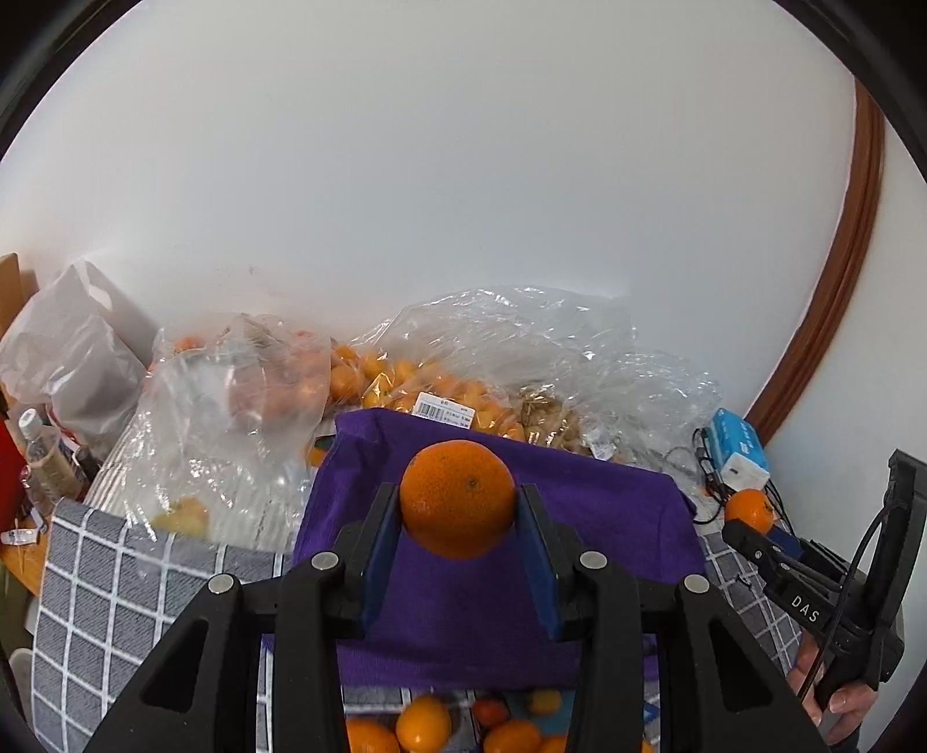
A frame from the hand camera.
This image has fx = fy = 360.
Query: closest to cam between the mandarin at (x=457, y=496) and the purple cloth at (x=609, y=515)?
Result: That would be the mandarin.
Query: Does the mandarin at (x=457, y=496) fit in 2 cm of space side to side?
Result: No
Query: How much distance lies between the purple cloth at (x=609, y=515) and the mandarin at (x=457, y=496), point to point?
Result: Estimated: 27.8 cm.
